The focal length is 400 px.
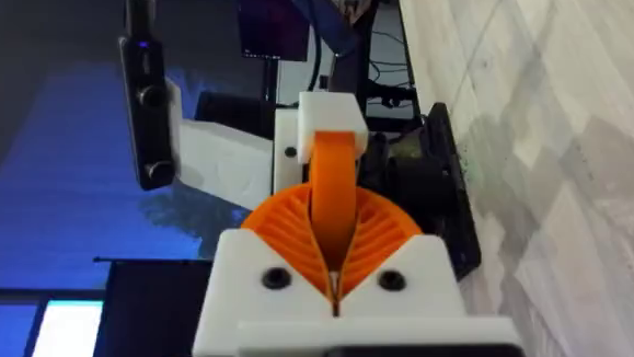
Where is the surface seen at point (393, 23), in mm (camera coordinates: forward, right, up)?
(2957, 573, 1160)

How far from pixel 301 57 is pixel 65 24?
194.1 cm

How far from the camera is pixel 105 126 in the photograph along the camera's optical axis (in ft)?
8.783

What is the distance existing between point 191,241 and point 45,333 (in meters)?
0.865

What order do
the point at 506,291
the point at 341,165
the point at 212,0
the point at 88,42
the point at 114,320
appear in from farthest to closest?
1. the point at 212,0
2. the point at 88,42
3. the point at 114,320
4. the point at 506,291
5. the point at 341,165

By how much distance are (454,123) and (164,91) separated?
30.2 cm

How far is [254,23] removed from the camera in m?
1.967

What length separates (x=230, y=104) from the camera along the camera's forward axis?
0.335m

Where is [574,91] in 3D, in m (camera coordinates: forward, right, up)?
(0.262, 0.172, 0.058)

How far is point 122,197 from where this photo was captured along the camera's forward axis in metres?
2.506

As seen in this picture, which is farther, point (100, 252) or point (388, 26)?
point (388, 26)

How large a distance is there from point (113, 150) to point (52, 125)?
1.440ft

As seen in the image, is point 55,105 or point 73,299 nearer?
point 73,299

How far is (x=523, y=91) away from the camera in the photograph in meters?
0.316

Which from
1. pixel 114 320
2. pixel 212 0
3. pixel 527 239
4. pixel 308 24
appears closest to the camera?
pixel 527 239

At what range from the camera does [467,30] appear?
1.377 feet

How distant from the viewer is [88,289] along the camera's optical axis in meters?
2.278

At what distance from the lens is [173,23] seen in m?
3.087

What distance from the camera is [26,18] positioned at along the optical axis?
2.944 metres

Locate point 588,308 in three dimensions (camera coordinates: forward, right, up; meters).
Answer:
(0.242, 0.166, -0.079)

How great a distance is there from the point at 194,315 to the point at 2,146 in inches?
71.35

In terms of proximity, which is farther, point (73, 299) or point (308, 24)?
point (73, 299)

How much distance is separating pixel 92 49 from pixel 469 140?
3.196 metres
